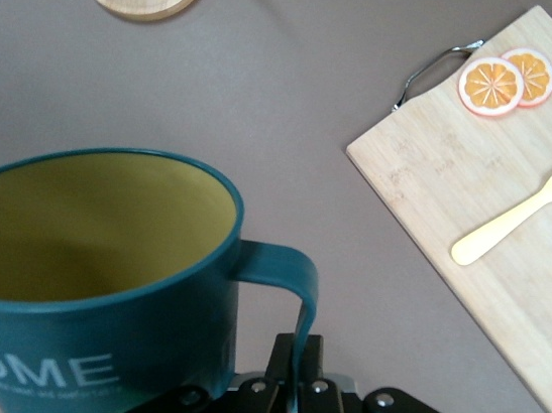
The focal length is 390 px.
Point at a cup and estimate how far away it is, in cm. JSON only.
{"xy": [123, 258], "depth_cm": 14.9}
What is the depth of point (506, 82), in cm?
36.3
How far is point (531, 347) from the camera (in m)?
0.353
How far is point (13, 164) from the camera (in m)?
0.122
